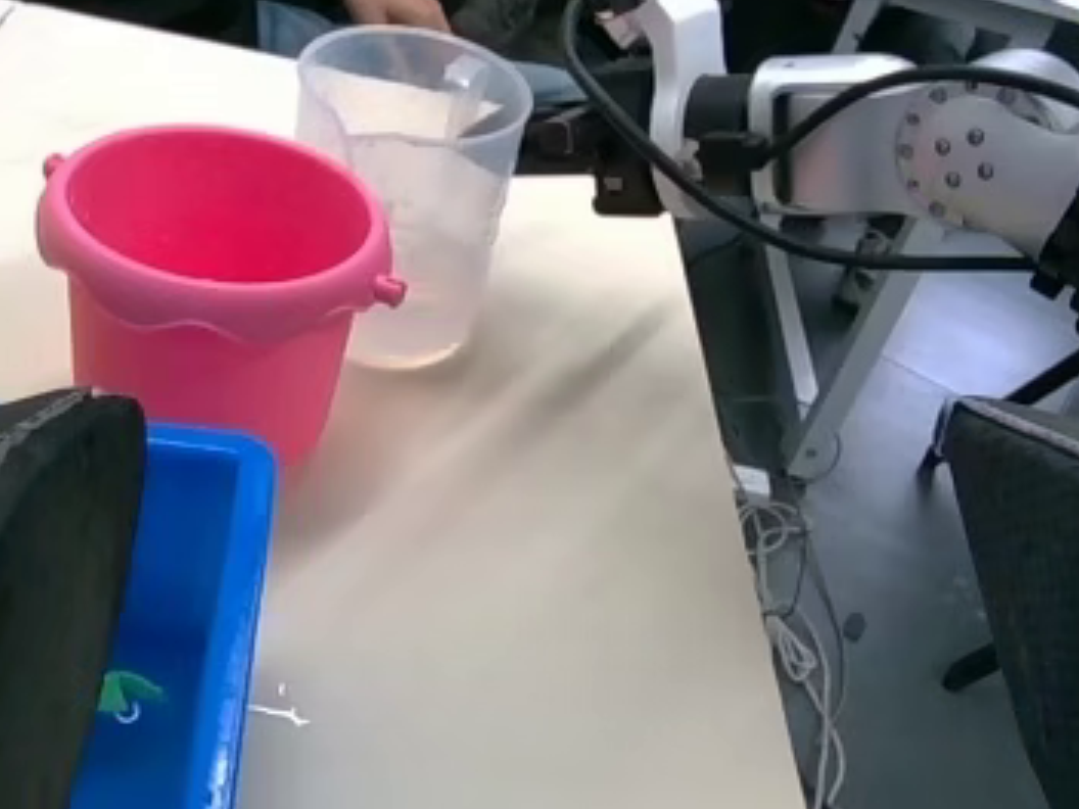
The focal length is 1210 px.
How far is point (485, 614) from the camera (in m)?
0.386
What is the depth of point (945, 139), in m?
0.395
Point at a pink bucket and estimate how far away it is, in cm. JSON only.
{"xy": [222, 252], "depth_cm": 42.7}
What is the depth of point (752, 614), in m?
0.407
